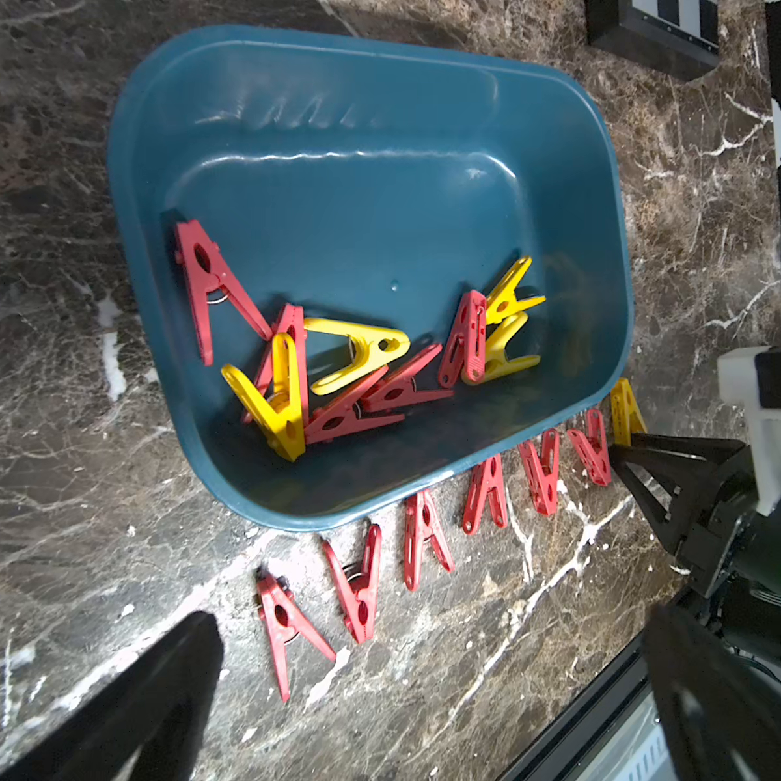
[request] how far forward must the claw go to be level with the teal storage box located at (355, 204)
Report lengths in cm.
[reply] Approx. 18.3 centimeters.
[request] Which horizontal and vertical shift centers the end effector on the teal storage box (cm)?
[reply] 3.8 centimeters to the left and 6.0 centimeters up.
[request] Are my finger tips less than 49 centimeters off from the yellow clothespin? Return a boolean.
[reply] True
